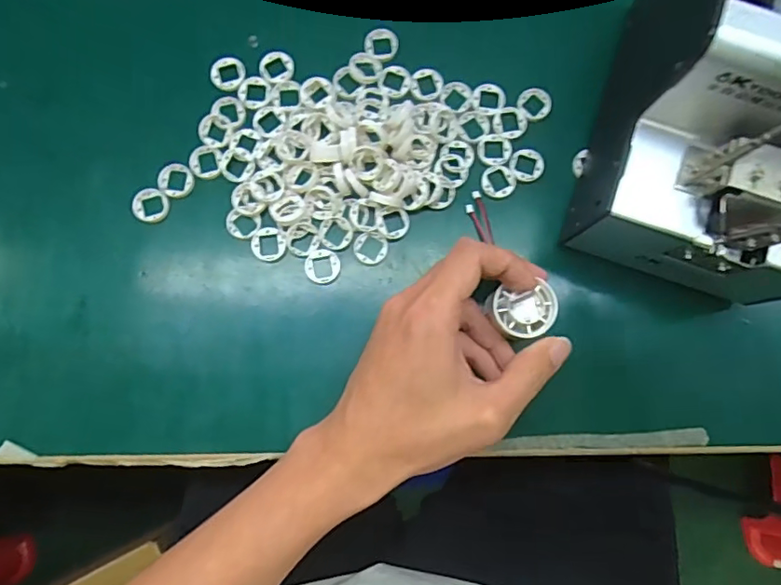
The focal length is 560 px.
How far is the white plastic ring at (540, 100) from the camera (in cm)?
37.9
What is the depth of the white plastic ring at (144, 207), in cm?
36.2
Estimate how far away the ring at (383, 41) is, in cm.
38.2
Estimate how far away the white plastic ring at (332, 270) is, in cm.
35.6
